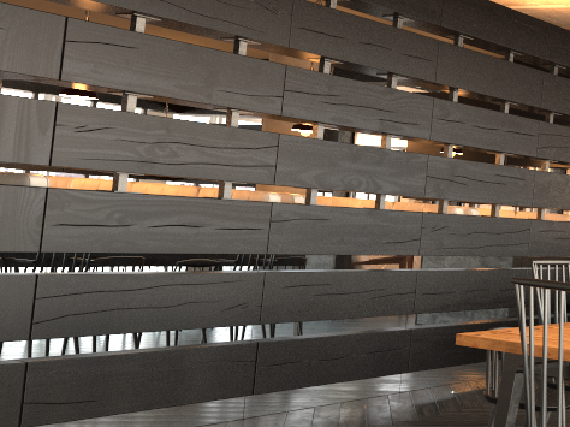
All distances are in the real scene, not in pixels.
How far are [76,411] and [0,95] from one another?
148 cm

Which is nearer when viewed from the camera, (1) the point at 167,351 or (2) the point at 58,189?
(2) the point at 58,189

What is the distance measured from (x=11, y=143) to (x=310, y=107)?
163 centimetres

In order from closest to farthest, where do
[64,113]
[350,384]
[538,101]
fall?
[64,113], [350,384], [538,101]

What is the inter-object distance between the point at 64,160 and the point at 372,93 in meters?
1.91

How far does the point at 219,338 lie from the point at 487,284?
2188mm

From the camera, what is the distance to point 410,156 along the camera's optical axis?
6.79 meters

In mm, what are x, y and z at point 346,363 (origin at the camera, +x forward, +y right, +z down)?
(6559, 363, 921)

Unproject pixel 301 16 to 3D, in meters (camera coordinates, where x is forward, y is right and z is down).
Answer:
(6.12, 0.08, -1.11)

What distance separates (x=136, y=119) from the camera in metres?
5.53

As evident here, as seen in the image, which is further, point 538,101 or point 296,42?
point 538,101

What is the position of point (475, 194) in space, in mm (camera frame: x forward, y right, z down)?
(7251, 1251, -125)

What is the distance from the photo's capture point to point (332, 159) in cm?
635

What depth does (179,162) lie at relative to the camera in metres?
5.70

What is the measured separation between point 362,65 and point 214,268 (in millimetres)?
1498

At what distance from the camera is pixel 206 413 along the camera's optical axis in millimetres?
5999

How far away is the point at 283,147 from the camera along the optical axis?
611cm

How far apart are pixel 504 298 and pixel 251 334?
219cm

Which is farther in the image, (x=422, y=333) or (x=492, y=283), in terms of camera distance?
(x=492, y=283)

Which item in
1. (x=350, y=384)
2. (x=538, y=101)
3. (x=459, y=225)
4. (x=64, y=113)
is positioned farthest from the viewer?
(x=538, y=101)

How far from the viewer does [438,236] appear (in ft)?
23.0

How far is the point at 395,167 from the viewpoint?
22.0ft

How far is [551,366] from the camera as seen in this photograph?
3.62 metres
